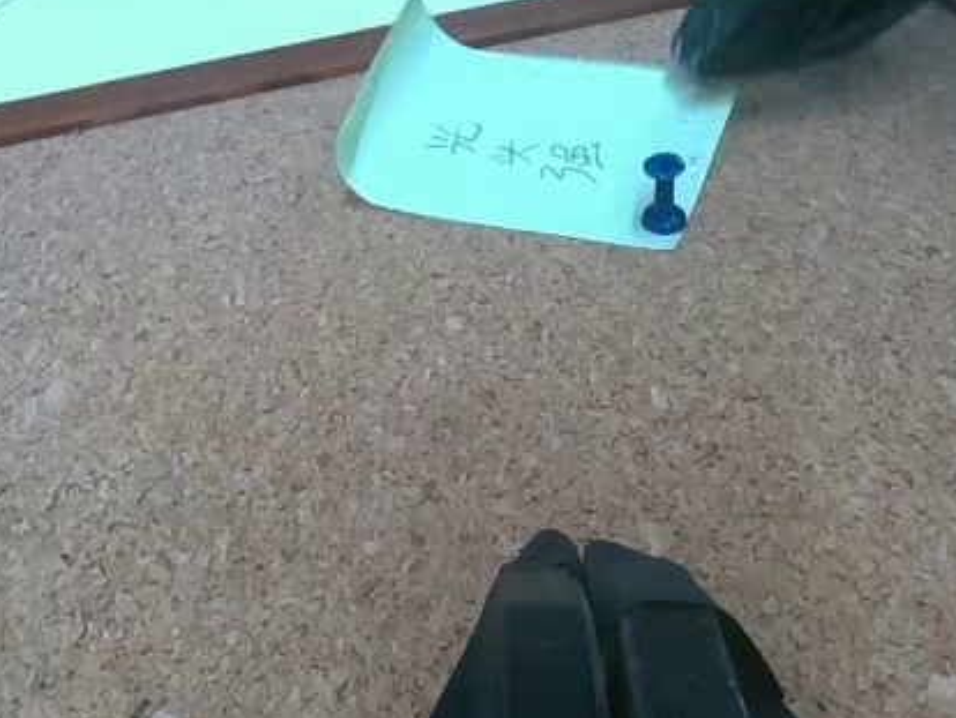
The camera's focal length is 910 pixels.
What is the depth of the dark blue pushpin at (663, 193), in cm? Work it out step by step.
Real span ≈ 1.4 cm
Opposite edges: (663, 153), (663, 234)
Apparent span = 234 - 153 = 81 px
Distance from the camera = focal length × real span / apparent span = 910 × 1.4 / 81 = 15.7 cm
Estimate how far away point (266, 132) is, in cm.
19.9
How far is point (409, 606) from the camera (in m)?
0.11
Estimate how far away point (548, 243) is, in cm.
16.1
